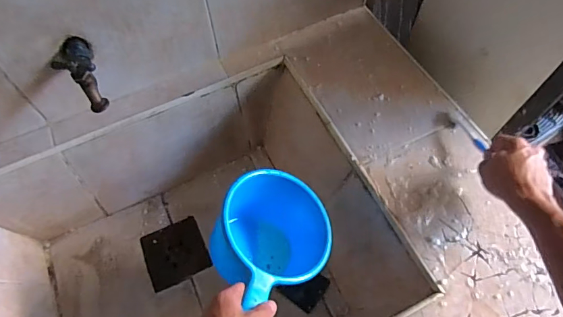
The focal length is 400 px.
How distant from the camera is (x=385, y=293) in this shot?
0.59 metres

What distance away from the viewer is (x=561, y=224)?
0.40 m

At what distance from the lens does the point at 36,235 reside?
0.75 meters

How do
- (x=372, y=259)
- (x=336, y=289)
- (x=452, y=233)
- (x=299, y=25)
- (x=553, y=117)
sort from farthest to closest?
(x=553, y=117), (x=299, y=25), (x=336, y=289), (x=372, y=259), (x=452, y=233)

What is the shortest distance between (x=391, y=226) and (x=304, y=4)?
42.6cm

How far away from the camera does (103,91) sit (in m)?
0.66

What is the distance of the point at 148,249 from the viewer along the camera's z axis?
0.75 metres

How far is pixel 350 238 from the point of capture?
0.65m

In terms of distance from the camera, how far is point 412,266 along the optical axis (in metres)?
0.55

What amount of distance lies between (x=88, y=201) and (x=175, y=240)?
0.18 m

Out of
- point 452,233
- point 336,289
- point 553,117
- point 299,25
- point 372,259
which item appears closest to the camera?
point 452,233

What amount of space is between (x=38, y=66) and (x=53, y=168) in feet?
0.59

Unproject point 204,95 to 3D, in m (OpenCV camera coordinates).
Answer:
(-0.135, -0.110, 0.707)

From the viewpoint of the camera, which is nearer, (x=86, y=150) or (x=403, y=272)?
(x=403, y=272)

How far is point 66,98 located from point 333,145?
429mm

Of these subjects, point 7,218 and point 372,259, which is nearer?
point 372,259

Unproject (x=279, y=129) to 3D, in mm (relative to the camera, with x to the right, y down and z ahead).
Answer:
(-3, -55, 779)

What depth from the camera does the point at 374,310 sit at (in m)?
0.61

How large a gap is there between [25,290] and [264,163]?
1.554 ft

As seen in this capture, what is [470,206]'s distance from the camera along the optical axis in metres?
0.57

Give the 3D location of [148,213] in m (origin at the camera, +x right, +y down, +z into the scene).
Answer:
(-0.259, 0.107, 0.787)

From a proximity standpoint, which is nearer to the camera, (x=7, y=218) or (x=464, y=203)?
(x=464, y=203)

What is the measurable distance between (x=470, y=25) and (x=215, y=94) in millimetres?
455
